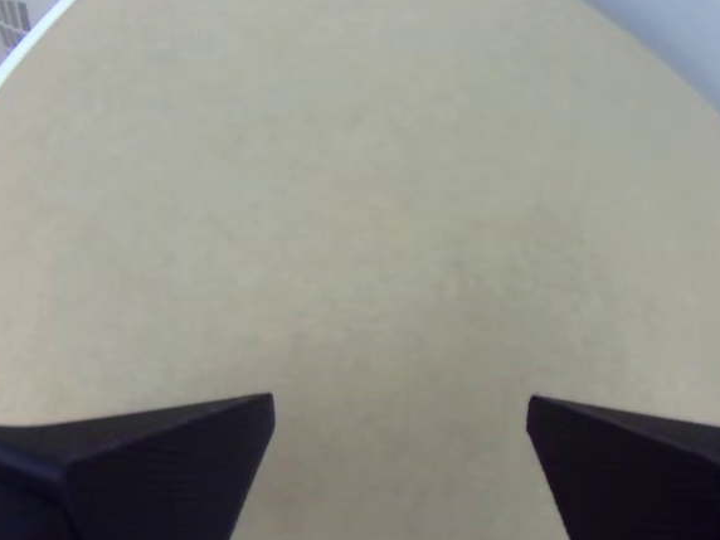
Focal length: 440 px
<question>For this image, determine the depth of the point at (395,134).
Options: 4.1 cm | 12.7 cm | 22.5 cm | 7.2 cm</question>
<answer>22.5 cm</answer>
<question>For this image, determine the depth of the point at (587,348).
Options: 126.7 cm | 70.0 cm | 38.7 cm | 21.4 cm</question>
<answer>21.4 cm</answer>
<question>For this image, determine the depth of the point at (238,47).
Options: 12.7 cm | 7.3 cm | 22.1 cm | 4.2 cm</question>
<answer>22.1 cm</answer>
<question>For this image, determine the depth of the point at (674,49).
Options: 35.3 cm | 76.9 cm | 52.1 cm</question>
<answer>35.3 cm</answer>
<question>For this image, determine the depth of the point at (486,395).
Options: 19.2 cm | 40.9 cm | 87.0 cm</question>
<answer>19.2 cm</answer>
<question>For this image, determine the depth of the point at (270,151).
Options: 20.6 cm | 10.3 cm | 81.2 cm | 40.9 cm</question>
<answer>20.6 cm</answer>
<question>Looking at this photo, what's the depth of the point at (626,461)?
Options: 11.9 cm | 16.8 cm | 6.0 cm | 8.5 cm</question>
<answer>6.0 cm</answer>
